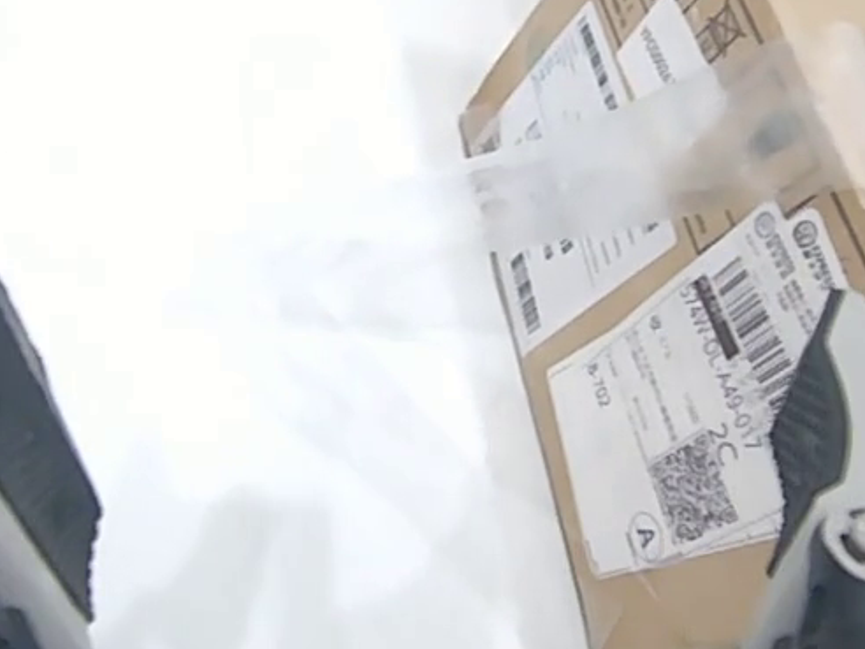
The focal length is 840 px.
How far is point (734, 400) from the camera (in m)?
0.23
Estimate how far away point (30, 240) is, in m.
0.28
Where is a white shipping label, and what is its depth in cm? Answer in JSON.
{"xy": [663, 410], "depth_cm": 25.5}
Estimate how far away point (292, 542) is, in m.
0.27
